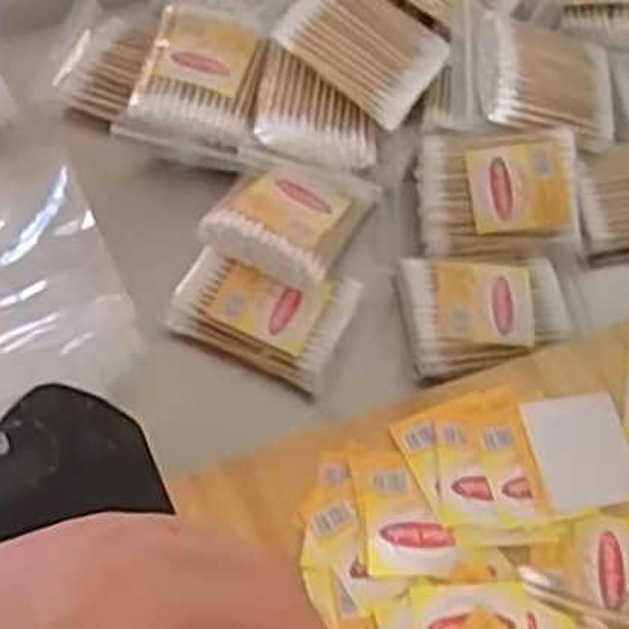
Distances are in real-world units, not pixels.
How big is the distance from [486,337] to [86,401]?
6.92 inches

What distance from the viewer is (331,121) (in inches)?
17.99

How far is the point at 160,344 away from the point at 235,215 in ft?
0.231

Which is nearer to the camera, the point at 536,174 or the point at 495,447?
the point at 495,447

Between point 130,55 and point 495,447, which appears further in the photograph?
point 130,55

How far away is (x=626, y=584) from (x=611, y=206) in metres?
0.198

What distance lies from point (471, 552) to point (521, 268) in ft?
0.503

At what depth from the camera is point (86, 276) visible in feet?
1.344

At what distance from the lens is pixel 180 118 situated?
454mm

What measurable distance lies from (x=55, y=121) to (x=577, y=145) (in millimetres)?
258

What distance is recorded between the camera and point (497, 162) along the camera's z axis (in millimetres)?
457

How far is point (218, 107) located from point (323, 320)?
4.50 inches

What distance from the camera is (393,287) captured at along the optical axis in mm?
465

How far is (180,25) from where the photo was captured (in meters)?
0.475

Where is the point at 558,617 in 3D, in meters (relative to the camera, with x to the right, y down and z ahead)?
(0.083, 0.103, 0.339)

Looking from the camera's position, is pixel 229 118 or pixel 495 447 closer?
pixel 495 447

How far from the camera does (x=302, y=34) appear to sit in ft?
1.517

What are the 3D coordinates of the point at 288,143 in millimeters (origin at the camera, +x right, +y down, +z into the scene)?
(-12, -77, 448)

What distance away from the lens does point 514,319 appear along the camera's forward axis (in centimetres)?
43.9

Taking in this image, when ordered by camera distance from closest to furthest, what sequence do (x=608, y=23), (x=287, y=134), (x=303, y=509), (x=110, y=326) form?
(x=303, y=509) < (x=110, y=326) < (x=287, y=134) < (x=608, y=23)

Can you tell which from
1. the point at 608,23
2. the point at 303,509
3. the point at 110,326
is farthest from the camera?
the point at 608,23

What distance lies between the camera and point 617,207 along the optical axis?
1.566 feet

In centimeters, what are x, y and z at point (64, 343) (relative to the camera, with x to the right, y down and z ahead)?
(-10.0, 1.2, 39.8)
